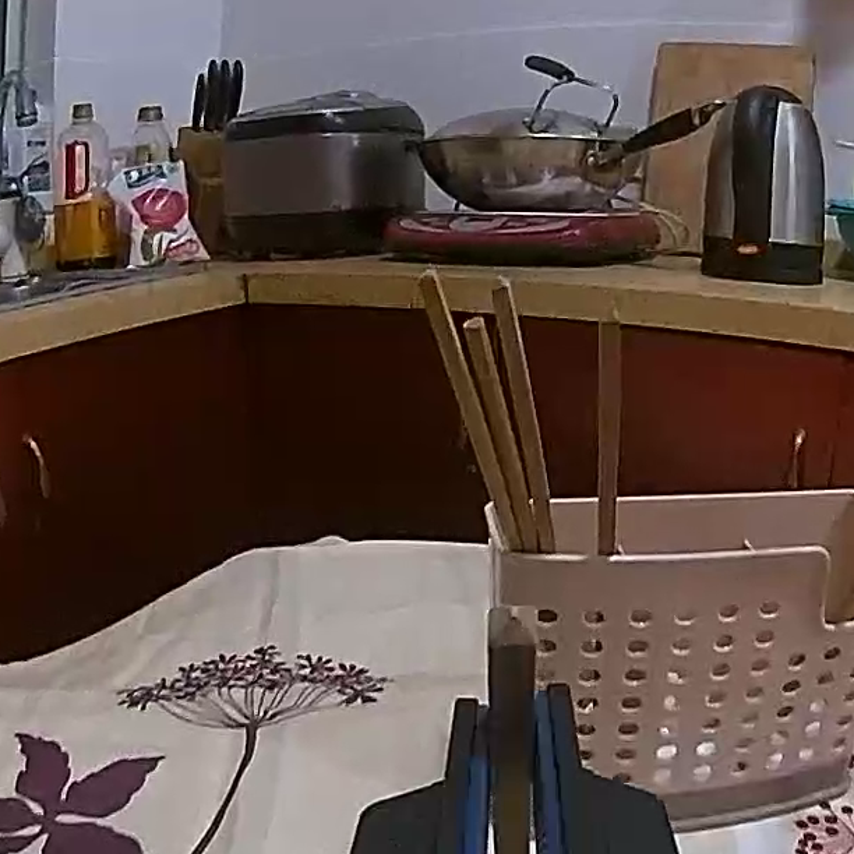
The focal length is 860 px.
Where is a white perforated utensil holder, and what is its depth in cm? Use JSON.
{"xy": [713, 677], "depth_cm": 35.4}
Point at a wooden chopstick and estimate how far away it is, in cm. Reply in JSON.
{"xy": [512, 532], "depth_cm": 32.1}
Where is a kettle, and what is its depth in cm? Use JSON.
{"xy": [761, 204], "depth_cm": 87.8}
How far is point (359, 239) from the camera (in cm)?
113.5
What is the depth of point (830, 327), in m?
0.743
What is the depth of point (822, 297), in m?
0.813
